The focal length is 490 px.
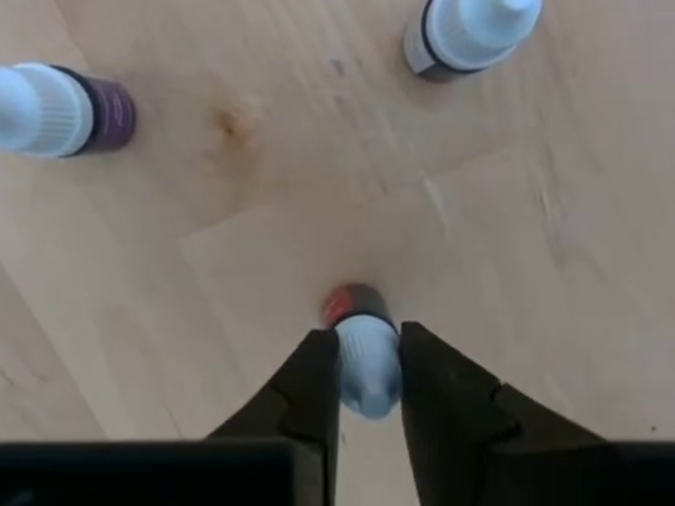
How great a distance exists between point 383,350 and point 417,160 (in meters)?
0.05

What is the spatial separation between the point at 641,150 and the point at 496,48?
0.215ft

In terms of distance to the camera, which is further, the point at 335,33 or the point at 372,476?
the point at 372,476

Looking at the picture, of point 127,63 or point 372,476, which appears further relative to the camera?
point 372,476

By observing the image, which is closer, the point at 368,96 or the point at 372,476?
the point at 368,96

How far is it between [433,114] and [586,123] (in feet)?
0.12

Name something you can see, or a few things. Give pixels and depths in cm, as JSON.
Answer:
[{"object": "white cap", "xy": [365, 358], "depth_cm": 9.5}]

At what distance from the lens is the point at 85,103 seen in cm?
9.4

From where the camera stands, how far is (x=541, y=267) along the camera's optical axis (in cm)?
13.0

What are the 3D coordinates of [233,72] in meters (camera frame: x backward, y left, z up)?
(-0.118, 0.026, 0.044)

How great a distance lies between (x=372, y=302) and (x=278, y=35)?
0.226 ft

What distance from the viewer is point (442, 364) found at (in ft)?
0.27

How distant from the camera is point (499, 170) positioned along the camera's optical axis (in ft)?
0.42

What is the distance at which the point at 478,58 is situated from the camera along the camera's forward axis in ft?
0.29

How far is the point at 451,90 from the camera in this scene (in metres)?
0.12

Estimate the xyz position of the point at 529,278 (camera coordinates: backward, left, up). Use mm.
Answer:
(-132, -51, -7)

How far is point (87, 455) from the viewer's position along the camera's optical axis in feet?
0.11

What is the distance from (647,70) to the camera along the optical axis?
0.401ft
